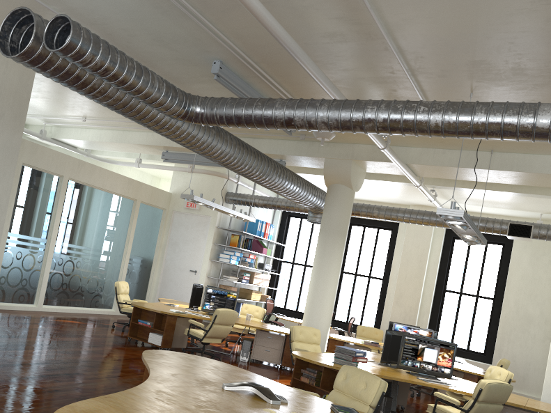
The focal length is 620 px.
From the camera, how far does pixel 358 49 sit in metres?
7.49

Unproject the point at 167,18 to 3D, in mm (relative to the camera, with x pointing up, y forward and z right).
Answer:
(2197, 7191, -1241)

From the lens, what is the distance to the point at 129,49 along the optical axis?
331 inches

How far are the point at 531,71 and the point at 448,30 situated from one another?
1349mm

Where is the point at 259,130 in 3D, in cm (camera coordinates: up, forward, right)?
(146, 1218, -32)

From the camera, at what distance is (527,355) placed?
17.0 meters

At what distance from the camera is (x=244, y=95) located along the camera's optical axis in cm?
924

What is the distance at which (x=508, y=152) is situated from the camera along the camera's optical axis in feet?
36.7

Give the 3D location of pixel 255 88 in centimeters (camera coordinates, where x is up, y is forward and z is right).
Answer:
(176, 947, -31)

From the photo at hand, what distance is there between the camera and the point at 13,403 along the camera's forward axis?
219 inches

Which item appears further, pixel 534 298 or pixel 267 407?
pixel 534 298

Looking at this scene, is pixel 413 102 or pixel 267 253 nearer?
pixel 413 102

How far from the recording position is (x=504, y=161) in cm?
1119

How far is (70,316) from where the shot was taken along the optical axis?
13.0m

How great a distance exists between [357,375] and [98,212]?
967cm

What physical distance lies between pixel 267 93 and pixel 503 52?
3.49 m

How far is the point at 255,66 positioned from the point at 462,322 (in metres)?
18.8

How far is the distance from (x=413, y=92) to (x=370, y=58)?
1242 millimetres

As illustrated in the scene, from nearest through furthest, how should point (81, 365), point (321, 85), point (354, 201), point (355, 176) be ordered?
point (321, 85)
point (81, 365)
point (355, 176)
point (354, 201)

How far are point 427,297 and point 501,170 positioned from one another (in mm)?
7476

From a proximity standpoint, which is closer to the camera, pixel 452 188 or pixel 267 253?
pixel 452 188

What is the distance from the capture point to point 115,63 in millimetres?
6062

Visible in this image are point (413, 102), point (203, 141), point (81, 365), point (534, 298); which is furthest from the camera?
point (534, 298)
